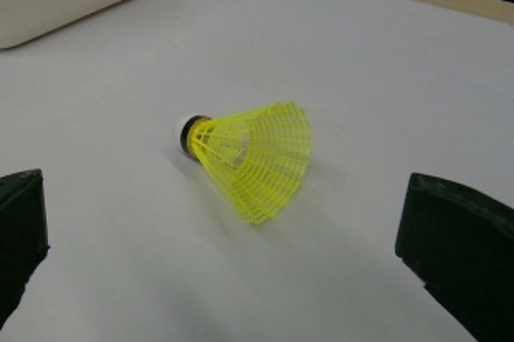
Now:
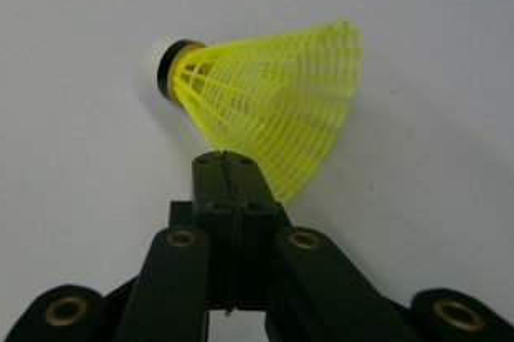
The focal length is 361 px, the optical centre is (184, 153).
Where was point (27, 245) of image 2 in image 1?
[113, 245]
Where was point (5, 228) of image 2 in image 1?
[94, 237]
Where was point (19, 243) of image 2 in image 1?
[106, 245]
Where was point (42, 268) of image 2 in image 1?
[127, 257]
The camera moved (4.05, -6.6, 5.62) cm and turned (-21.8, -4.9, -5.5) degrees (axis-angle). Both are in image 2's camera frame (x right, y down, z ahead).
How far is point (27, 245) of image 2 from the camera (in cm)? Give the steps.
Match in image 1: (113, 245)
Lens distortion: small
Corrected for the turn = (113, 245) rotated by (21.8, 4.9, 5.5) degrees = (144, 100)
Parallax in y = 100 - 245 = -145 px
Pixels from centre = 100 - 153 = -53 px
Depth = (focal length * move down - pixels from centre * move ahead) / parallax = (361 * (-6.6) - (-53) * 5.62) / (-145) = (-2382.6 - (-297.86)) / (-145) = -2084.74 / (-145) = 14.4 cm
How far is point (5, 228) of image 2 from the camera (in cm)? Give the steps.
Match in image 1: (94, 237)
Lens distortion: small
Corrected for the turn = (94, 237) rotated by (21.8, 4.9, 5.5) degrees = (126, 90)
Parallax in y = 90 - 228 = -138 px
Pixels from centre = 90 - 153 = -63 px
Depth = (focal length * move down - pixels from centre * move ahead) / parallax = (361 * (-6.6) - (-63) * 5.62) / (-138) = (-2382.6 - (-354.06)) / (-138) = -2028.54 / (-138) = 14.7 cm
